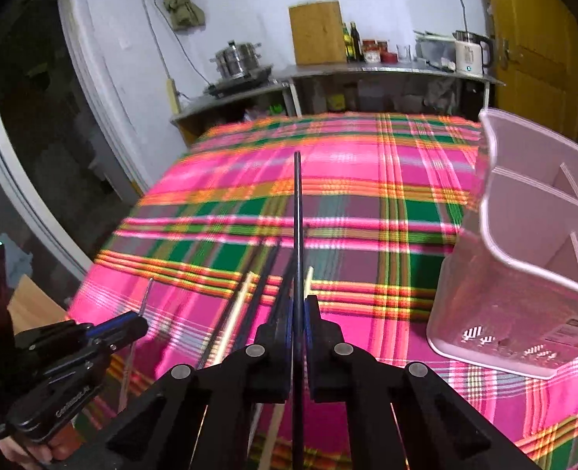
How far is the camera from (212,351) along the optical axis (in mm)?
179

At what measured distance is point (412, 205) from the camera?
23.6 centimetres

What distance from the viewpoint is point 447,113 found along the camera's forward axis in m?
1.086

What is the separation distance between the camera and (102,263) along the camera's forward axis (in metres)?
0.311

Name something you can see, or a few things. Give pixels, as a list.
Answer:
- black chopstick [297,215]

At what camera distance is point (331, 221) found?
0.247m

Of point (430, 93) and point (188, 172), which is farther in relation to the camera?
point (430, 93)

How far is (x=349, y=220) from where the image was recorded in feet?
0.795

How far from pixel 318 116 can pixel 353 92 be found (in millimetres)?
990

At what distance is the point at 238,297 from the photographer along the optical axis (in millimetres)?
212

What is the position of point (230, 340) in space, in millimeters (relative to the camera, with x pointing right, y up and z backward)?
(-49, -88, -183)

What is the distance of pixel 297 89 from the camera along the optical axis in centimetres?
104.7

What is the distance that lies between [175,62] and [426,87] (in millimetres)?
1522

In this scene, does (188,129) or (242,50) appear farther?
(188,129)

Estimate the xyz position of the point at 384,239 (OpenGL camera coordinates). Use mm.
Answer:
(91, -4, -216)

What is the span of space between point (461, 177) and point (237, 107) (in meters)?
1.313

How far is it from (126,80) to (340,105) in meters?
1.233

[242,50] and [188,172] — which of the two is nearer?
[188,172]
